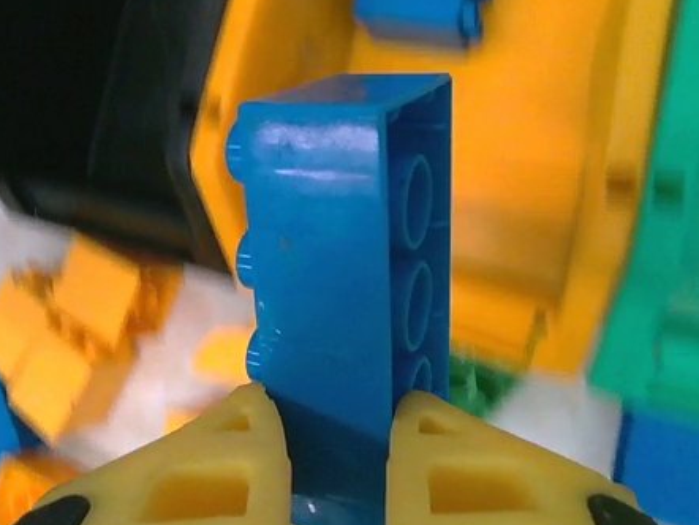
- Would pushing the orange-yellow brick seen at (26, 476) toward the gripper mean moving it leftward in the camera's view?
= no
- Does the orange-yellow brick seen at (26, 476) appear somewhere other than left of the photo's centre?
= no
